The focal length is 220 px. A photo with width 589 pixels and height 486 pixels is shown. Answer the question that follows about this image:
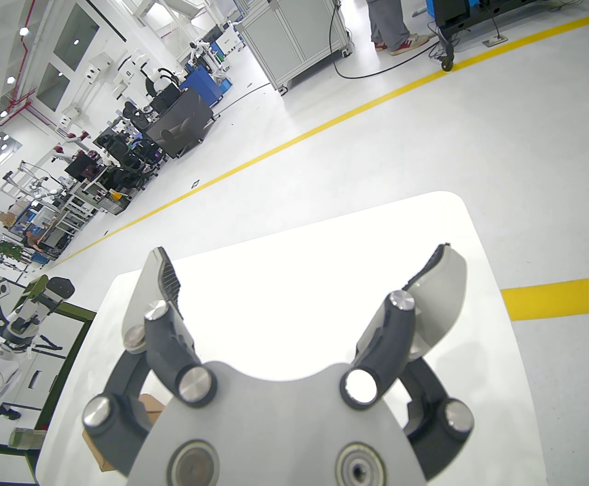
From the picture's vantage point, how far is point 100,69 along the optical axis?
430.1 cm

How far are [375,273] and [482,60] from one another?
1819mm

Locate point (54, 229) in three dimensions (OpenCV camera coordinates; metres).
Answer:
(-4.344, -0.025, 3.714)

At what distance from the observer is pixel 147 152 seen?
10.276 feet

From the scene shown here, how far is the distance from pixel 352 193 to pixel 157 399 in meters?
1.13

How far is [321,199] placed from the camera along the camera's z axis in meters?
1.29

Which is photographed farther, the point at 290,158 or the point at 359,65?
the point at 359,65

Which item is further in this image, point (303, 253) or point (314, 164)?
point (314, 164)

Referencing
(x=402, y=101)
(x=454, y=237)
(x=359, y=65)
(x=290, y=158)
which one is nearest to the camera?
(x=454, y=237)

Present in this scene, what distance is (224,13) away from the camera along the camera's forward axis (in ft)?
16.69

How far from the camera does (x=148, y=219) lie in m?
2.52

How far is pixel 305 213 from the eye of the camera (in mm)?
1297

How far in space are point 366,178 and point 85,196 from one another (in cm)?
404.5

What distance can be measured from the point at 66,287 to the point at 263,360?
1.606ft

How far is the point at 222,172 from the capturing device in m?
2.20

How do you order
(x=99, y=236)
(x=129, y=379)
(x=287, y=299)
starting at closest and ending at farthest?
1. (x=129, y=379)
2. (x=287, y=299)
3. (x=99, y=236)

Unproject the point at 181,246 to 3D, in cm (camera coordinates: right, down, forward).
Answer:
(-90.0, 12.6, 178.8)

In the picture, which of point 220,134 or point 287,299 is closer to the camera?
point 287,299

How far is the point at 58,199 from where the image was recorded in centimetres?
361.8

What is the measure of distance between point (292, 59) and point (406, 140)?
160.7 cm

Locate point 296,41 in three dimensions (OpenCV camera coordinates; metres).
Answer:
(0.048, -1.774, 1.971)

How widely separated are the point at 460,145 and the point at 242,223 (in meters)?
1.33

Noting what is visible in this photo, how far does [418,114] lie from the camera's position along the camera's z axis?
49.84 inches
